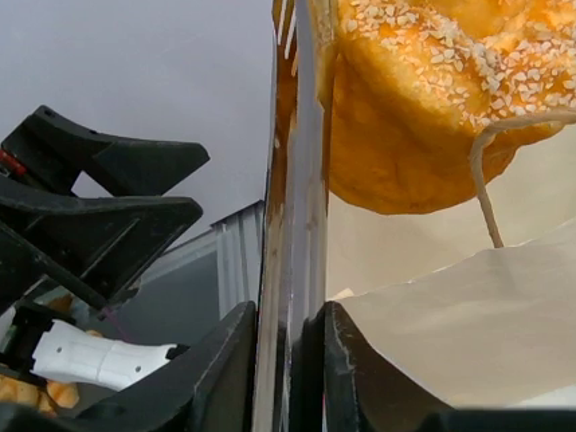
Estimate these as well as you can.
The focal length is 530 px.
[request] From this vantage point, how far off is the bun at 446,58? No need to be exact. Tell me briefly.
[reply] The depth of the bun at 446,58 is 155 millimeters.
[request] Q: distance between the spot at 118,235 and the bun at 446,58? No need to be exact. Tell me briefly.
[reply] Measured point to point, the spot at 118,235 and the bun at 446,58 are 214 millimeters apart.
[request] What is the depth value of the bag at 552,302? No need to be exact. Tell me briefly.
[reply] The distance from the camera to the bag at 552,302 is 284 millimeters.
